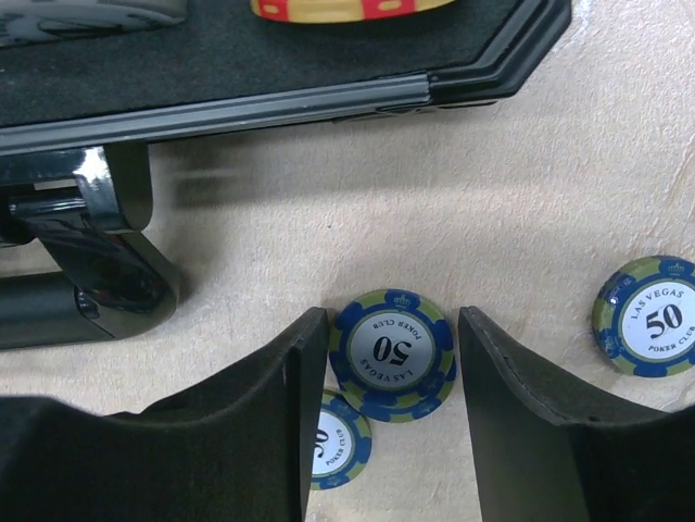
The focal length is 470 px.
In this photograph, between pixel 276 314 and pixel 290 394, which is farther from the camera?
pixel 276 314

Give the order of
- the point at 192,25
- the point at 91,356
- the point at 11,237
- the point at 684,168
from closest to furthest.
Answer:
the point at 192,25
the point at 11,237
the point at 684,168
the point at 91,356

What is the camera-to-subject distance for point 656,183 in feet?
0.435

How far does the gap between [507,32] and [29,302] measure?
138 mm

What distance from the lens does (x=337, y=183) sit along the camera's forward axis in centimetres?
14.3

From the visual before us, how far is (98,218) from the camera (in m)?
0.103

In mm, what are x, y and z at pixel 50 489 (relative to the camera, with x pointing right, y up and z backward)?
(-22, -17, -37)

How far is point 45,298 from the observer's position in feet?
0.449

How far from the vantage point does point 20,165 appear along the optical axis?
0.099 metres

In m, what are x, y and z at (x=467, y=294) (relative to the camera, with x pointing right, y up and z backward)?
(0.038, -0.011, -0.148)

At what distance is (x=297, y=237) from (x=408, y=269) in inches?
1.42

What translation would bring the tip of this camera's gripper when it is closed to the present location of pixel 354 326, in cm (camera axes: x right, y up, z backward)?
(-1.2, -0.3, 0.1)

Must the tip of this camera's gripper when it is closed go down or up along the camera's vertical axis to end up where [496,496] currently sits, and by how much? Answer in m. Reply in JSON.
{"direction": "down", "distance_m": 0.029}

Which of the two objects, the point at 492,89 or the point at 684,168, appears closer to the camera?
the point at 492,89

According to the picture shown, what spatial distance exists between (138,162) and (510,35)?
0.080 meters

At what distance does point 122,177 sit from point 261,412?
5.8 cm

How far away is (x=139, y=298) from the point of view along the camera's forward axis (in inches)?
5.26

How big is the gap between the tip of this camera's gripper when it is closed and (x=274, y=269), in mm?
41

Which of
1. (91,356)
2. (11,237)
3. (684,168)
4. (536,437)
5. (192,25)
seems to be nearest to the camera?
(536,437)

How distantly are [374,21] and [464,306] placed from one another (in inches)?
3.65

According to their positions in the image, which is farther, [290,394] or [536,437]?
[290,394]

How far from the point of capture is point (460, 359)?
141mm

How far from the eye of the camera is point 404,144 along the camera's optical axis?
138mm

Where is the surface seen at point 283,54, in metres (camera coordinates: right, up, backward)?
(-0.011, 0.037, -0.086)

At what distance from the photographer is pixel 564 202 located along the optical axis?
0.137 metres

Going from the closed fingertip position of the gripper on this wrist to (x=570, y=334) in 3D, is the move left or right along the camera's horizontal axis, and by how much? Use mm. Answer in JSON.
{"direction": "right", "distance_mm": 58}

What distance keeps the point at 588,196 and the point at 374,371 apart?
8.5 cm
